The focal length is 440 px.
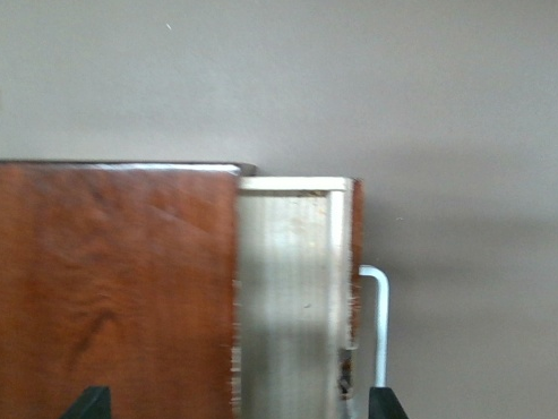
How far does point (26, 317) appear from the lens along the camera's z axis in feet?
1.083

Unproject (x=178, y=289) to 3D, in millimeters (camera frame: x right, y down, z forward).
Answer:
(-77, 61, 329)

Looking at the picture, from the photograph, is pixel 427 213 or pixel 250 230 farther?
pixel 427 213

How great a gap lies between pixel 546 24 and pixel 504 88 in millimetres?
83

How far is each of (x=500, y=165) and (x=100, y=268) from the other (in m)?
0.458

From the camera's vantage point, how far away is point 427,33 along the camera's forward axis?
0.516 metres

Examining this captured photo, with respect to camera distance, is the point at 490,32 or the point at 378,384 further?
the point at 378,384

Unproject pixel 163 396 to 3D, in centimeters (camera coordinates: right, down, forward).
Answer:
(-9.2, 14.9, 33.7)

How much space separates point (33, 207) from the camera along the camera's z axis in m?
0.323

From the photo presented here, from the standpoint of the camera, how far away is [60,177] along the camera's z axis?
1.054ft

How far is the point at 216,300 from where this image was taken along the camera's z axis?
1.081 feet

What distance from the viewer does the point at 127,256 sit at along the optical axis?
0.327 meters

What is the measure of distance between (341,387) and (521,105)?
15.34 inches

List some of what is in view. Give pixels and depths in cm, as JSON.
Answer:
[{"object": "drawer", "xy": [288, 328], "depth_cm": 38.5}, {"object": "mahogany box", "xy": [73, 317], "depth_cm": 33.1}, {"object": "white handle", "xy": [380, 334], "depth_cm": 54.6}]

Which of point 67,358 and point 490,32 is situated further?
point 490,32

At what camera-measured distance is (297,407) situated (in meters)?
0.393

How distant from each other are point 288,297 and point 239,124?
23.4 centimetres

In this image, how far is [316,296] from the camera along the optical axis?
38.2 centimetres
